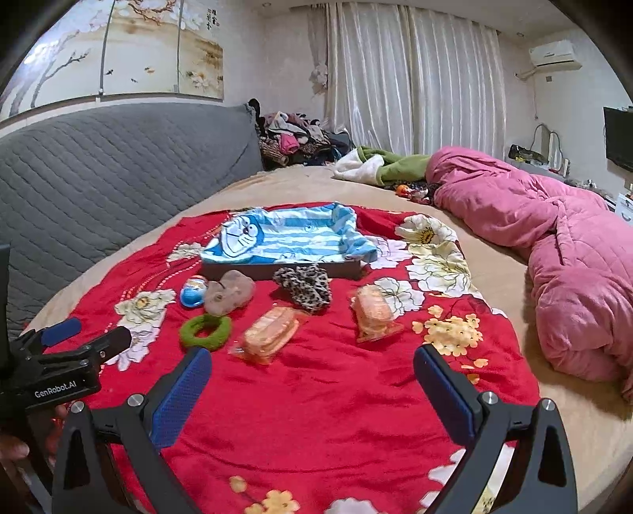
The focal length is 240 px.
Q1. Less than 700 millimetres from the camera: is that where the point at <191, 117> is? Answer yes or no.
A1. no

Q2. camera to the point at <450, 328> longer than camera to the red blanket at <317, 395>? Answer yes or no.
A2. yes

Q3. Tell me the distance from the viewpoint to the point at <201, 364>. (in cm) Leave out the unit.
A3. 10

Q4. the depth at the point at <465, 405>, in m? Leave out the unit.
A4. 0.06

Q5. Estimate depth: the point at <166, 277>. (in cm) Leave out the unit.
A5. 44

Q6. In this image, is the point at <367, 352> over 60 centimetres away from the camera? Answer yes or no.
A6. no

